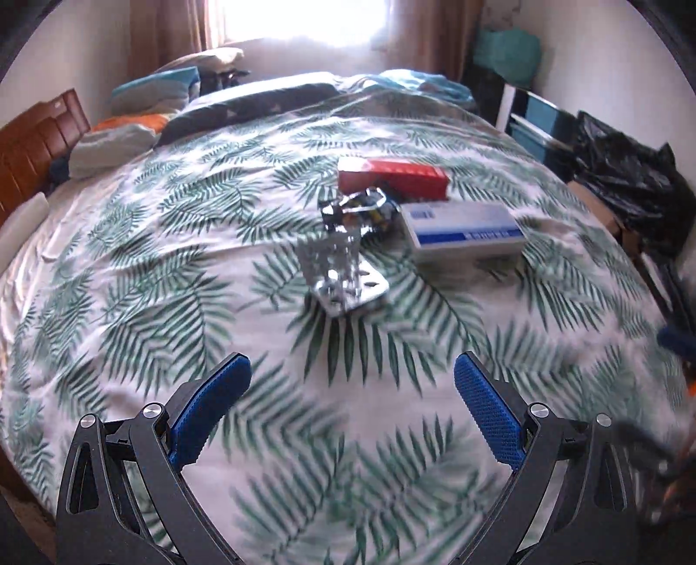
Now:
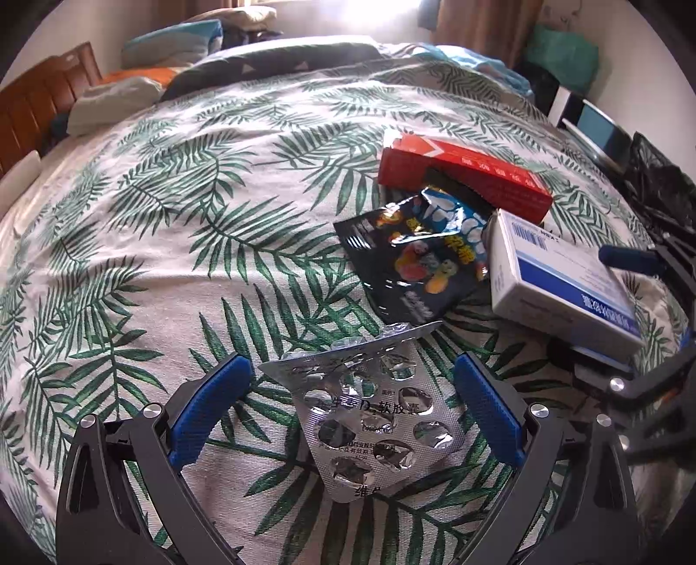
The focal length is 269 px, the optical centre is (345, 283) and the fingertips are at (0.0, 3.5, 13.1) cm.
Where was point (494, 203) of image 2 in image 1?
[408, 193]
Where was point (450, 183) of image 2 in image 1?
[382, 185]
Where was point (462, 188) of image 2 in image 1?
[389, 187]
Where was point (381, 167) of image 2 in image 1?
[339, 182]
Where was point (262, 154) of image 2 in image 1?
[266, 182]
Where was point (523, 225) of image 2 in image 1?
[418, 209]
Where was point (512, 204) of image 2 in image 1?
[421, 189]
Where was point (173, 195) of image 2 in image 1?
[213, 211]
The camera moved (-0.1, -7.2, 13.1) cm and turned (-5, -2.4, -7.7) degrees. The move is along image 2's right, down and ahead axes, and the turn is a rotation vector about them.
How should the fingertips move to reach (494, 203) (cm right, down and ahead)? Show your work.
Match in image 1: (408, 193)
Lens distortion: too large to triangulate
Depth by eye: about 17.2 cm
Right of the camera: about 11.1 cm
Down from the camera: about -6.0 cm
Offset = (right, down, depth) - fingertips = (11.1, -6.0, 17.2) - (0.0, 3.5, 13.1) = (11.1, -9.5, 4.1) cm
Between the fingers? no
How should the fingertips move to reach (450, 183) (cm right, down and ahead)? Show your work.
Match in image 1: (382, 185)
Lens distortion: too large to triangulate
Depth by eye: about 15.5 cm
Right of the camera: about 6.7 cm
Down from the camera: about -6.5 cm
Offset = (right, down, depth) - fingertips = (6.7, -6.5, 15.5) - (0.0, 3.5, 13.1) = (6.7, -10.0, 2.4) cm
Between the fingers? no
